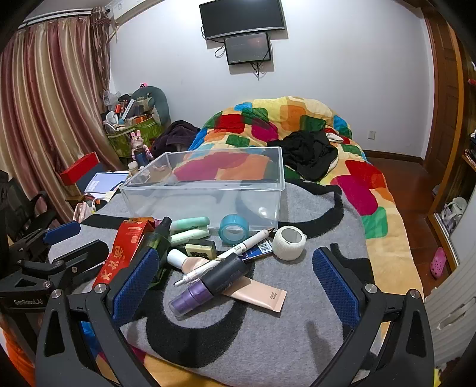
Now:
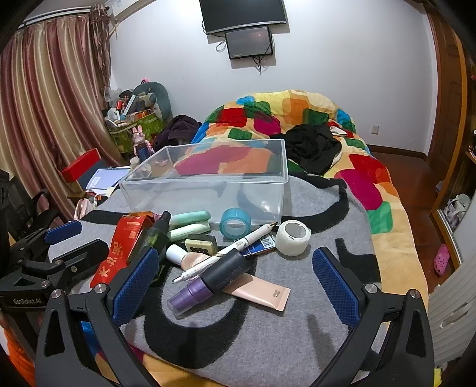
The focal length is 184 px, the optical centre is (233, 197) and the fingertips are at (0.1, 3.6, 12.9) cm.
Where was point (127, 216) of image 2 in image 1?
[128, 221]
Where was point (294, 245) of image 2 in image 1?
[290, 249]
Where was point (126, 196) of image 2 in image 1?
[126, 201]
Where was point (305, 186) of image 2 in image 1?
[301, 193]
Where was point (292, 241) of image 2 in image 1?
[288, 245]
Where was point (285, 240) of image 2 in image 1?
[281, 245]
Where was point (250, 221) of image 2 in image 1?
[248, 226]
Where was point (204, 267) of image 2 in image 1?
[204, 270]
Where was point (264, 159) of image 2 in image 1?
[261, 165]
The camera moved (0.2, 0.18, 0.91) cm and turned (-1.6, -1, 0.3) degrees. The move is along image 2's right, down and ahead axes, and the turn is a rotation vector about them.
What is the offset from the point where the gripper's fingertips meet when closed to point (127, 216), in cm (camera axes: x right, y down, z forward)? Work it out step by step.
Match in image 1: (128, 221)
Lens distortion: too large to triangulate
Depth: about 23.7 cm
Right of the camera: about -15.6 cm
Down from the camera: about 2.8 cm
Offset = (right, down, depth) - fingertips = (-15.6, 2.8, 23.7) - (0.1, 3.6, 12.9) = (-15.7, -0.8, 10.8) cm
Is that point where the fingertips would close? no
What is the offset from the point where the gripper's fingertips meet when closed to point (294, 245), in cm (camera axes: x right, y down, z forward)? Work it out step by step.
Match in image 1: (290, 249)
Lens distortion: small
Corrected for the turn = (290, 249) rotated by (1.6, 1, -0.3) degrees = (293, 243)
Parallax in y = 243 - 245 = -2 px, too small to triangulate
Depth: about 18.7 cm
Right of the camera: about 6.5 cm
Down from the camera: about 5.1 cm
Offset = (right, down, depth) - fingertips = (6.5, 5.1, 18.7) - (0.1, 3.6, 12.9) = (6.4, 1.5, 5.8) cm
Is that point where the fingertips would close? no
